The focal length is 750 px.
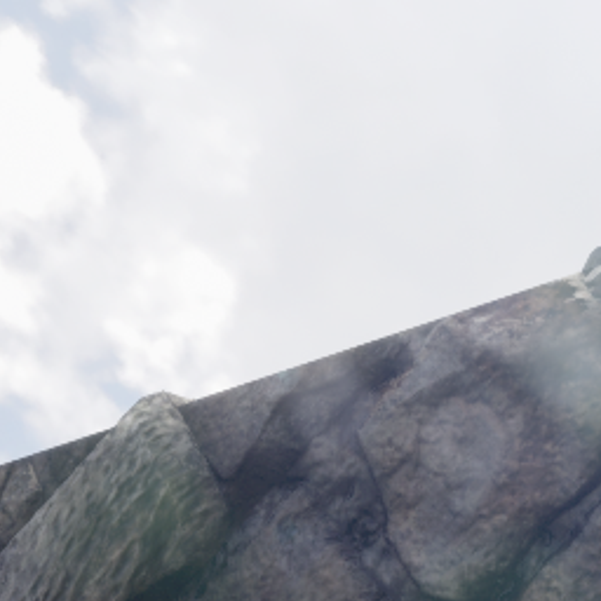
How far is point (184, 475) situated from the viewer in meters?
1.76

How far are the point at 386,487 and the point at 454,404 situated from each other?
0.69 feet

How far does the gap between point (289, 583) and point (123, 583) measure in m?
0.41

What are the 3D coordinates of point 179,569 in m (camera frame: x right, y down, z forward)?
(-0.24, 0.58, 1.67)

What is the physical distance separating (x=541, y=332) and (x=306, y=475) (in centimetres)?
58

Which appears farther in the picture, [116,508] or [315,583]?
[116,508]

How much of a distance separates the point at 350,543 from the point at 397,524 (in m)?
0.11

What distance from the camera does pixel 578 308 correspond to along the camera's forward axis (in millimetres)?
1357

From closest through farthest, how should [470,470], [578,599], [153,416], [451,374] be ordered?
[578,599] < [470,470] < [451,374] < [153,416]

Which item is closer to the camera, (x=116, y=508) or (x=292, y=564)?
(x=292, y=564)

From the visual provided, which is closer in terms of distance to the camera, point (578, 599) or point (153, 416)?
point (578, 599)

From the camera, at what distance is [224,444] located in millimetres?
1780

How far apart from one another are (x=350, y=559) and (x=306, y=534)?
4.9 inches

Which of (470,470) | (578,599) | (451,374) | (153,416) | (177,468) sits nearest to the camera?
(578,599)

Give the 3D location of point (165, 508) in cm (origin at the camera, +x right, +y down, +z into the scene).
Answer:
(-28, 46, 173)

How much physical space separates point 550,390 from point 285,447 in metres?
0.61

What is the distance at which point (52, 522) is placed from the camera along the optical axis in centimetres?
195

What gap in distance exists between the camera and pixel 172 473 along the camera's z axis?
1772 millimetres

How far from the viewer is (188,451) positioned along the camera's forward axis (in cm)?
180

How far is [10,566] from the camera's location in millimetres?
1984

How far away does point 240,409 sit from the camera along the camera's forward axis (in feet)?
5.88

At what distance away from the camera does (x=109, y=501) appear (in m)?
1.85

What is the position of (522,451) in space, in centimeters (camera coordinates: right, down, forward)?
(41, 28, 132)
